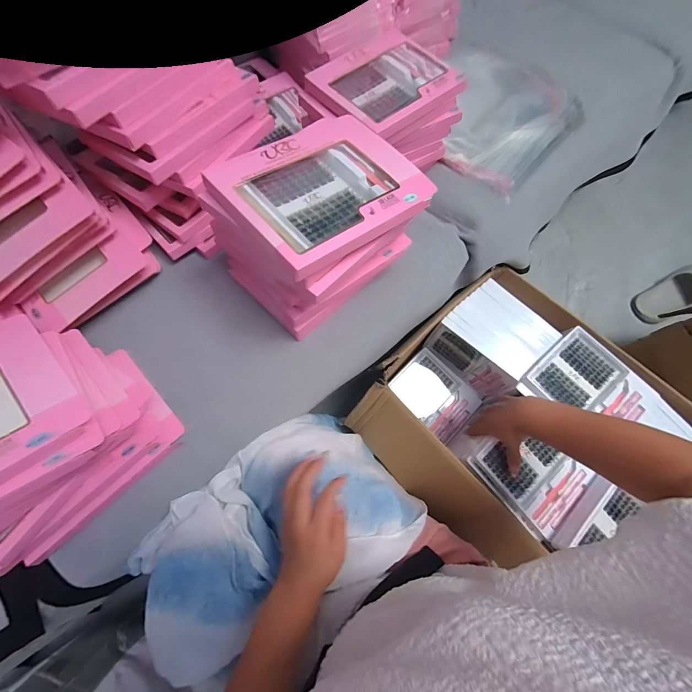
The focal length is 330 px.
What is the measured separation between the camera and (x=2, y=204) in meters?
0.363

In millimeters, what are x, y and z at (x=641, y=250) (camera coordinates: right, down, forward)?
(998, -323, 1102)

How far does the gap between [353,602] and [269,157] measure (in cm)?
52.4

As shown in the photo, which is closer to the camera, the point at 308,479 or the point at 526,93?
the point at 308,479

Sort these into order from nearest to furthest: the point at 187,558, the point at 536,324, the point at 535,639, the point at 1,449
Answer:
the point at 535,639, the point at 1,449, the point at 187,558, the point at 536,324

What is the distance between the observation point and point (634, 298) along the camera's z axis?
1.007 metres

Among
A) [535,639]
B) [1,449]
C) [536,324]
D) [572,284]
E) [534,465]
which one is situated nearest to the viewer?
[535,639]

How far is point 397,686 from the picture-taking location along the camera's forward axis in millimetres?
204

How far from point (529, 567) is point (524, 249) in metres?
0.550

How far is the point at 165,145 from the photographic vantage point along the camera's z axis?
395mm

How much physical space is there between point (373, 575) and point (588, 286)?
1.093 meters

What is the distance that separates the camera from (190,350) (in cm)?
48.2

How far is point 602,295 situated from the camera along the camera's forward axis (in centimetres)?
103.0

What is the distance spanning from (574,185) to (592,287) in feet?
1.461

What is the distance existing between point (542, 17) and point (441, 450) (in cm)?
103.4

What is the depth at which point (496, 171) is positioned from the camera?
0.576 m

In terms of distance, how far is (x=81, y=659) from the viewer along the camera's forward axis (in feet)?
1.758

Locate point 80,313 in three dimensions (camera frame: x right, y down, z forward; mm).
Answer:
(-351, -43, 431)

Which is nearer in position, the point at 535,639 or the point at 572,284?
the point at 535,639

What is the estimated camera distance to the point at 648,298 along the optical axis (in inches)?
39.31

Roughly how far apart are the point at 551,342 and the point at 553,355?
0.082ft

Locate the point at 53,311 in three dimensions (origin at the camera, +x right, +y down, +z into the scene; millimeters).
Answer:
(-380, -45, 423)

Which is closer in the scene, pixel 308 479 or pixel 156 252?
pixel 308 479
